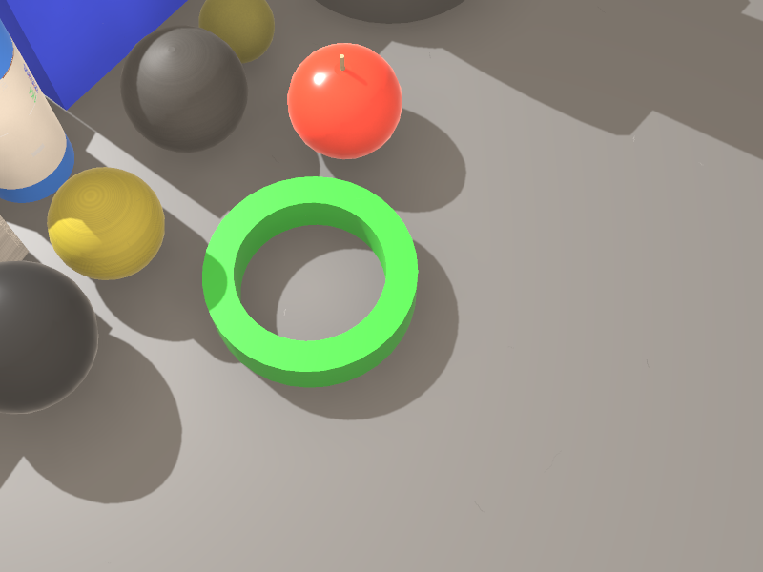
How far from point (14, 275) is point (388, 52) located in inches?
9.88

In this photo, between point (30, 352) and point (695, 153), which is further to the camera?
point (695, 153)

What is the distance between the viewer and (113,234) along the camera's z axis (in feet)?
1.43

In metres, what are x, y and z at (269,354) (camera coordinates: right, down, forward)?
(-0.053, 0.032, 0.437)

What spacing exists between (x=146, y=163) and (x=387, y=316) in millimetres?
170

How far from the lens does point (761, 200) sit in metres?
0.50

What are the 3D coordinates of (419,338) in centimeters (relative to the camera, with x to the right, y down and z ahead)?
(1.9, 2.7, 46.6)

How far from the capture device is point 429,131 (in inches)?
20.36

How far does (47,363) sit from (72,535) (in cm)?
8.5

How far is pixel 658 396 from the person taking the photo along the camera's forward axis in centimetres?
45.3

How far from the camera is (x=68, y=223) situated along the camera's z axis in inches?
17.14

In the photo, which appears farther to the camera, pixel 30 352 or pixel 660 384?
pixel 660 384

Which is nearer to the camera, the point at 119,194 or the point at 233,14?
the point at 119,194

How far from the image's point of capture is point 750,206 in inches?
19.54

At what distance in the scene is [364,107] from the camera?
1.525 ft

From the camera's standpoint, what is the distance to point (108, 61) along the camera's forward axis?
0.53 meters

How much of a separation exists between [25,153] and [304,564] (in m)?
0.25
